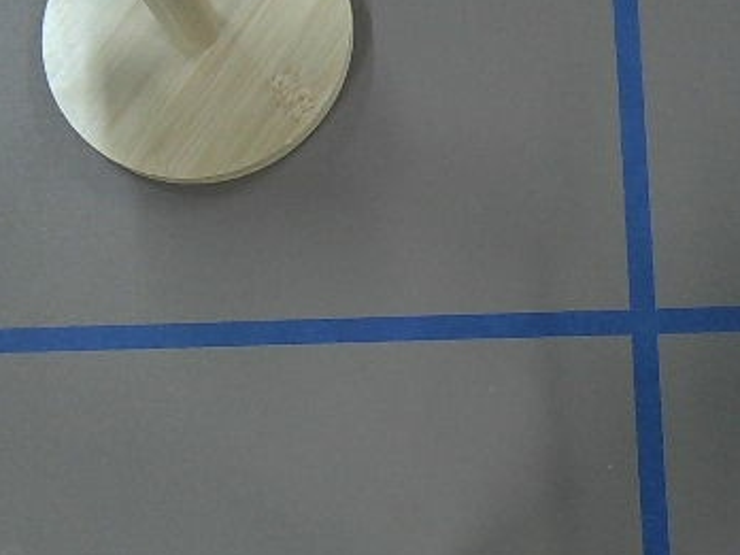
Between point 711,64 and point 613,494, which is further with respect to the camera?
point 711,64

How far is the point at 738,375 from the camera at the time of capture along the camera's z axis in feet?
1.215

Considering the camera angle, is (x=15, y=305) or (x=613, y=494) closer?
(x=613, y=494)

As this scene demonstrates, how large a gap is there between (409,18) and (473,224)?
0.091 meters

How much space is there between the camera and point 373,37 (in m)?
0.413

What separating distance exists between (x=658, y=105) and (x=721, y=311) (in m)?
0.086

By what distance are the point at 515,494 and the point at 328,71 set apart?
0.181 m

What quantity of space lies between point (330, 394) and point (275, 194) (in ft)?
0.276

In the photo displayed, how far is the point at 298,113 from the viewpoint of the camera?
0.397m

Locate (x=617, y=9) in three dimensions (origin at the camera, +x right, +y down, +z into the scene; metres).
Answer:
(0.101, -0.109, 0.403)

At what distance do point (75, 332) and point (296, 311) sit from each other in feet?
0.294

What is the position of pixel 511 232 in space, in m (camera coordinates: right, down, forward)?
(0.056, -0.018, 0.391)

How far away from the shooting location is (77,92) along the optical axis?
0.408 metres

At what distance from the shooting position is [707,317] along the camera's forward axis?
0.376 metres

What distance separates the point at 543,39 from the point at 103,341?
8.46 inches

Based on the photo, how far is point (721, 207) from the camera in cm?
38.3

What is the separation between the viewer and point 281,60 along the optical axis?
402 mm

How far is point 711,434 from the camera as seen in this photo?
1.205 feet

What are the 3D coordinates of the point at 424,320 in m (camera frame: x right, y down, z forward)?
(0.021, 0.017, 0.388)

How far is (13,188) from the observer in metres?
0.417

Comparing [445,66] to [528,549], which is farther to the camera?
[445,66]
